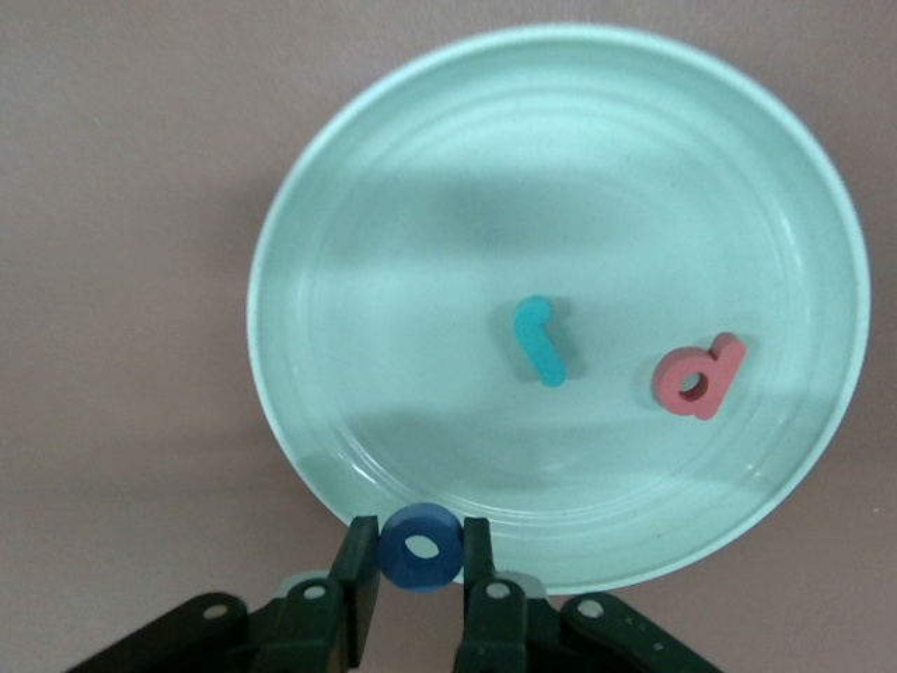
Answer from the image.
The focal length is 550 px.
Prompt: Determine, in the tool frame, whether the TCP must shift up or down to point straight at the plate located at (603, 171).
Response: up

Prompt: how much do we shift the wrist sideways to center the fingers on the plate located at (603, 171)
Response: right: 2 inches

